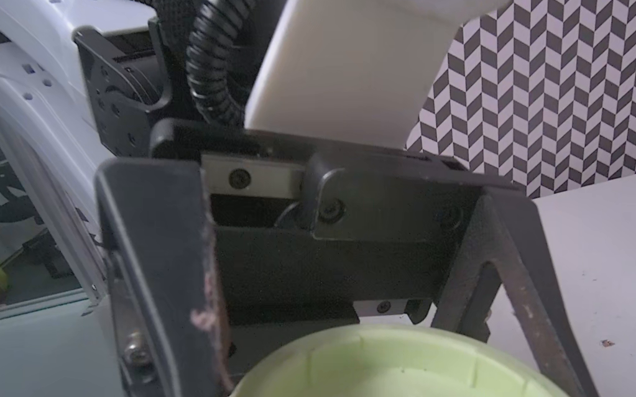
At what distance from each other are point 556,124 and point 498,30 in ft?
0.555

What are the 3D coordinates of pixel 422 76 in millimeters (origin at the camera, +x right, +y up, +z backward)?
(30, 31, -124)

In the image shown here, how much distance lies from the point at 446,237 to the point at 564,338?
0.046 meters

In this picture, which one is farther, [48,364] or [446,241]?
[48,364]

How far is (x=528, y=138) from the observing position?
658 mm

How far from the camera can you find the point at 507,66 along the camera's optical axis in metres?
0.619

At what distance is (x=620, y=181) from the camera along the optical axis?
64.4 centimetres

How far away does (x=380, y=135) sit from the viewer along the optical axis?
0.445ft

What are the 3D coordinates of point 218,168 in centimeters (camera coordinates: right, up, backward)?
(-2.6, 0.7, -11.8)

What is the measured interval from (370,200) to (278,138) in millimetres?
31

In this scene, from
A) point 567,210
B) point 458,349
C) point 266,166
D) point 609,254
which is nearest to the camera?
point 458,349

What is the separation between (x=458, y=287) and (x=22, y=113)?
377mm

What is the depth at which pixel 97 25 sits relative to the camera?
9.43 inches

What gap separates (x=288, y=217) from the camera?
0.412ft

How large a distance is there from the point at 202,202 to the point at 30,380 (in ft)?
1.781

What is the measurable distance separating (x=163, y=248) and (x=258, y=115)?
5.2cm

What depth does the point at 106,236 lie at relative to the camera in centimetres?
8.9

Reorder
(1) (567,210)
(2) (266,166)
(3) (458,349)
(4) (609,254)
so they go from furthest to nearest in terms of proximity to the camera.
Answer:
(1) (567,210)
(4) (609,254)
(2) (266,166)
(3) (458,349)

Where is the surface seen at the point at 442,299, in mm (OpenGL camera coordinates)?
(44, -33, -141)

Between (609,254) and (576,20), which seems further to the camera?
(576,20)

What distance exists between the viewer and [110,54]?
0.717ft

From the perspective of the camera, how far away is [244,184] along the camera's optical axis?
0.122 m
